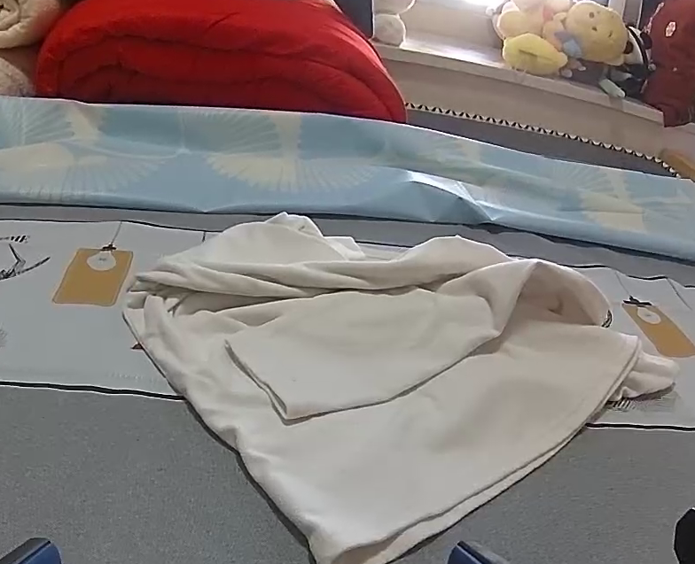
**Question:** At which pixel can you see a white garment, and how far away, in inches?
**Answer:** (390, 373), 19.5 in

**Question:** Need the farther of point (253, 97) and point (520, 485) from the camera.
**Answer:** Point (253, 97)

**Question:** Determine whether point (118, 197) or point (534, 266) is closer to the camera.
**Answer:** Point (534, 266)

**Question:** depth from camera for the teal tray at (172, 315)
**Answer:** The camera can't see the teal tray from here.

